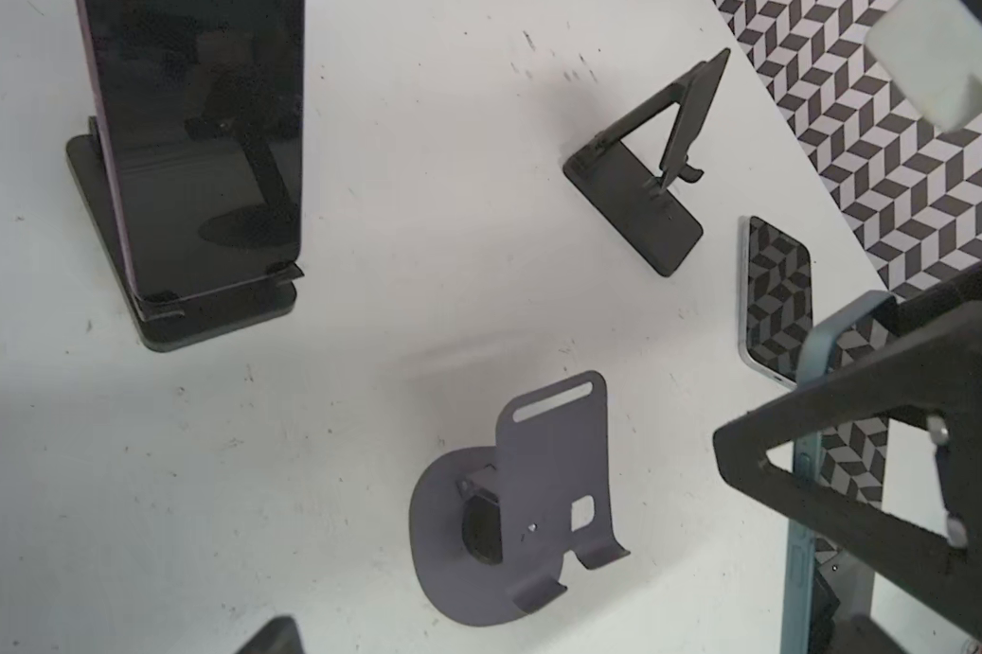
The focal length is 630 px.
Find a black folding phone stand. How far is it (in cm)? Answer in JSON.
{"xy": [477, 524], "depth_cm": 32.0}
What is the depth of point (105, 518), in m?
0.255
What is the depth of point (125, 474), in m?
0.265
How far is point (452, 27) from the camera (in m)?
0.508
